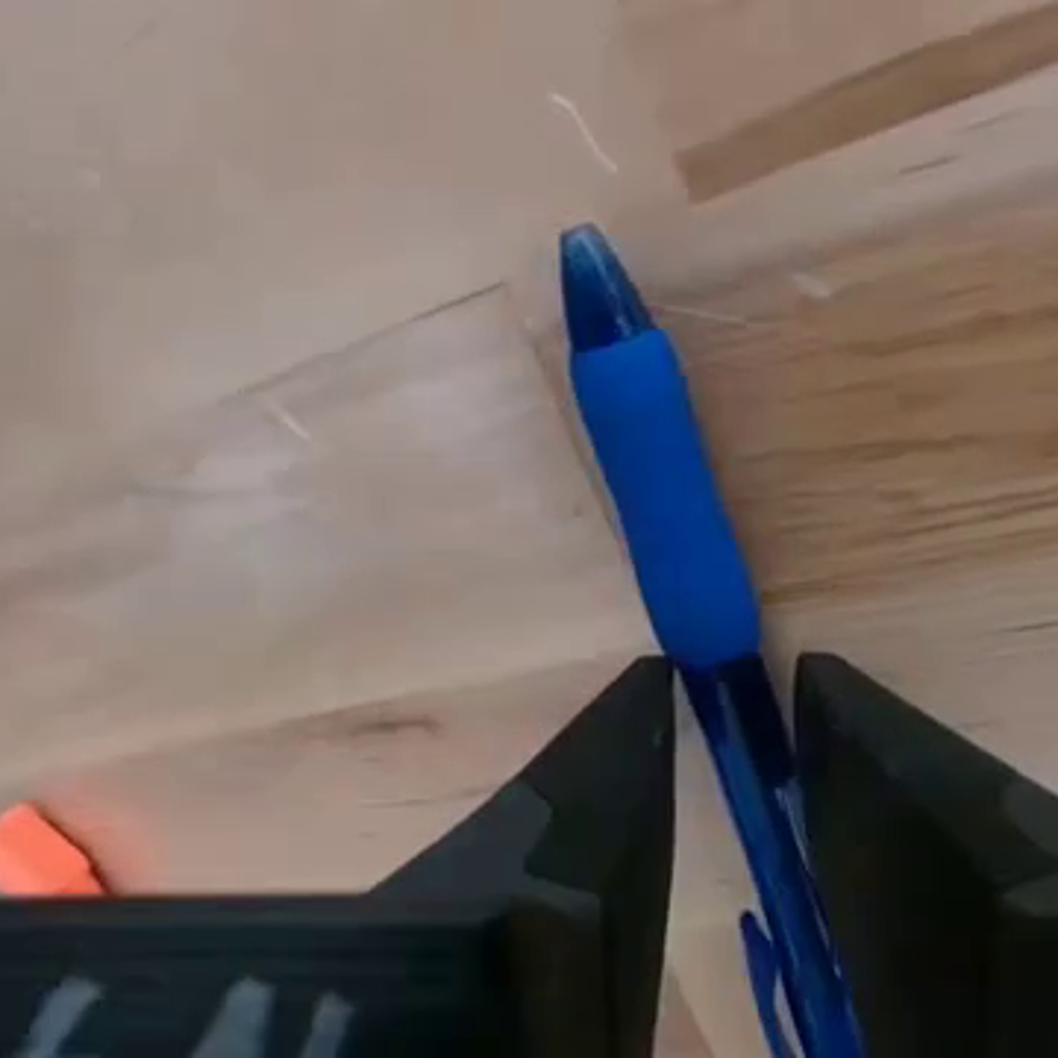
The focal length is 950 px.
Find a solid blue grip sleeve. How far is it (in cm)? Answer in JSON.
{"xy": [630, 383], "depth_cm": 8.0}
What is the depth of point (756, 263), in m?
0.08
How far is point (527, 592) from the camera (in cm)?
9.8
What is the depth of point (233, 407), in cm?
9.7
